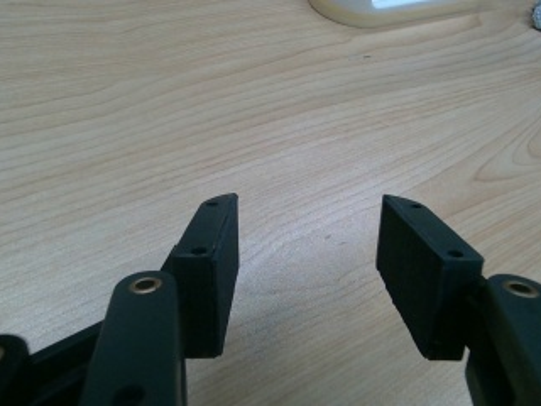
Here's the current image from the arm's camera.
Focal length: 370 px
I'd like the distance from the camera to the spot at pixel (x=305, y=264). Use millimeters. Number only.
144
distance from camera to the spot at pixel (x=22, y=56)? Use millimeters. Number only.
194
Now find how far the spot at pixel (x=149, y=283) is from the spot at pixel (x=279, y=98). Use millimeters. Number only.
152
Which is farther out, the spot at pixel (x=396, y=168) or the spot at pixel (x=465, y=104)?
spot at pixel (x=465, y=104)
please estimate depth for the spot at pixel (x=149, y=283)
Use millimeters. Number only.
70
